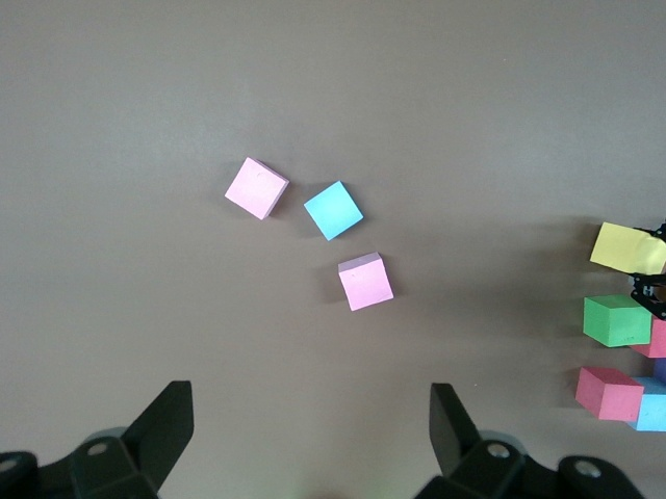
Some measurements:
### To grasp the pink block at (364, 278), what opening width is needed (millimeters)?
The pink block at (364, 278): about 60 mm.

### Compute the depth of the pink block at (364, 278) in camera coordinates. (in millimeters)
568 mm.

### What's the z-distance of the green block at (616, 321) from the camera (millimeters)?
The camera is 579 mm from the green block at (616, 321).

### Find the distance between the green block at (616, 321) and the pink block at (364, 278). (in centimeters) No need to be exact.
Close to 37 cm.

